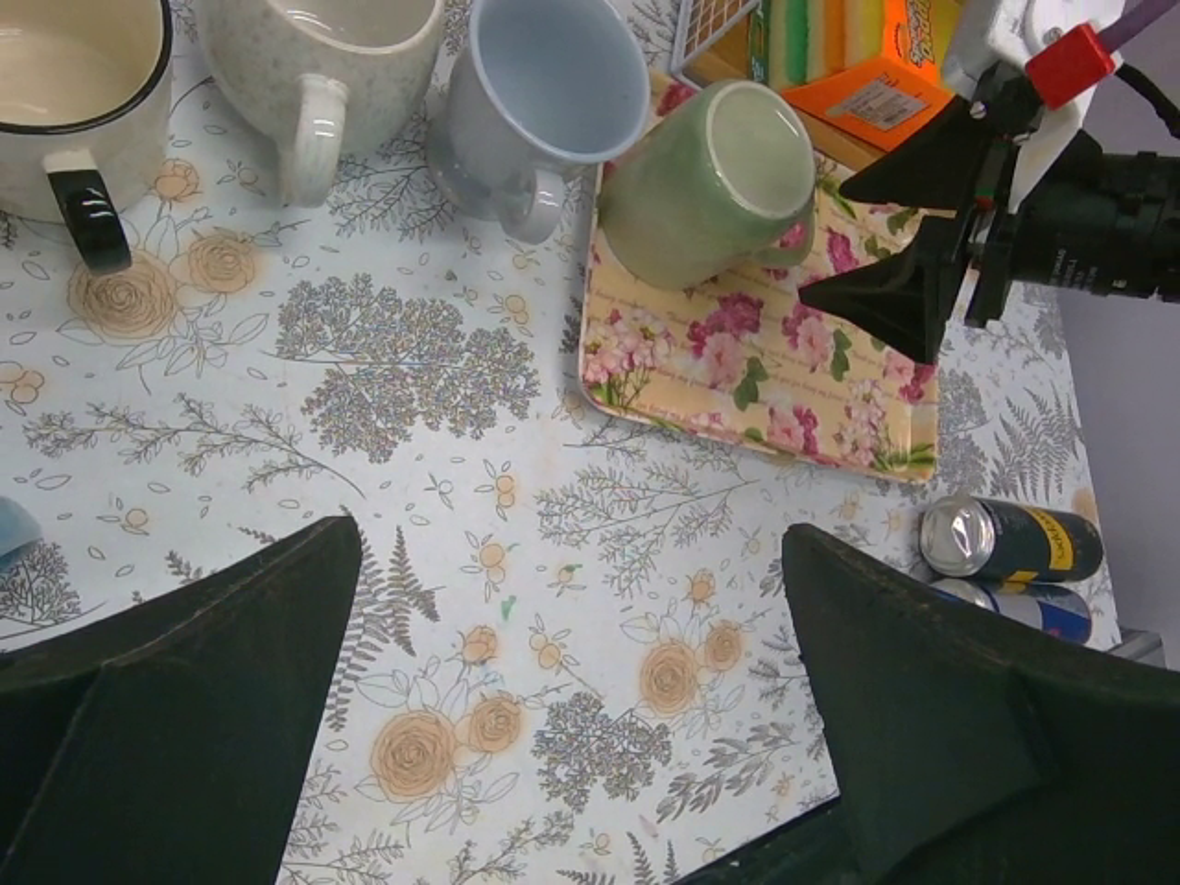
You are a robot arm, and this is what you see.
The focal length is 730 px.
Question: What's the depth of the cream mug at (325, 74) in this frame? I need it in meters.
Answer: Depth: 0.271 m.

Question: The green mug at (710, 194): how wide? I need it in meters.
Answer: roughly 0.114 m

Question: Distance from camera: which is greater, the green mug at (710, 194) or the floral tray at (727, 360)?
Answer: Probably the floral tray.

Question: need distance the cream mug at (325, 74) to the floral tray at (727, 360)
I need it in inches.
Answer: Straight line: 10.7 in.

